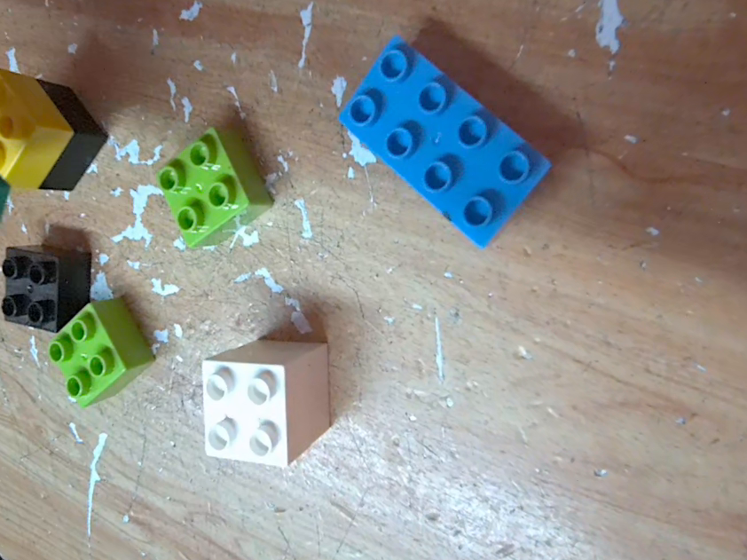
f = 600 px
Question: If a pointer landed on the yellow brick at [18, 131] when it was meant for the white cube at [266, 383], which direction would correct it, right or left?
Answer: right

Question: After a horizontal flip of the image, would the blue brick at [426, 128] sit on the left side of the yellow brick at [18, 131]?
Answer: yes

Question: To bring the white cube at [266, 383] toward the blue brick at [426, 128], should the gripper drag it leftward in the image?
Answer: no

